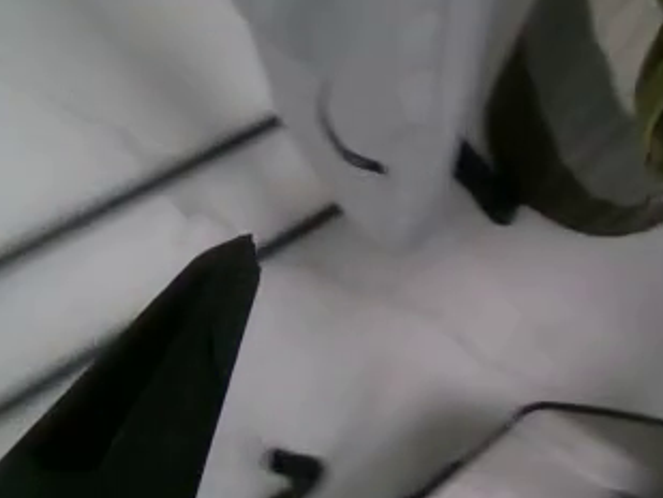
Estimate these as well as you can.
Does the surface at [93, 331] fall at a range of less than 0.45 m from the camera?
Options: Yes | No
No
Depth estimate for the surface at [516, 338], please.
Options: 0.246 m | 0.816 m | 0.547 m | 0.367 m
0.816 m
How far from the surface at [516, 338] is the surface at [483, 260]?
Options: 0.075 m | 0.107 m
0.107 m
Taking depth into account, what's the distance between the surface at [432, 361] and the surface at [116, 134]?
Options: 1.184 m | 0.465 m | 0.742 m | 0.291 m
0.465 m
Depth of the surface at [432, 361] from the viewer?
Options: 0.364 m | 1.748 m | 0.798 m | 0.166 m
0.798 m
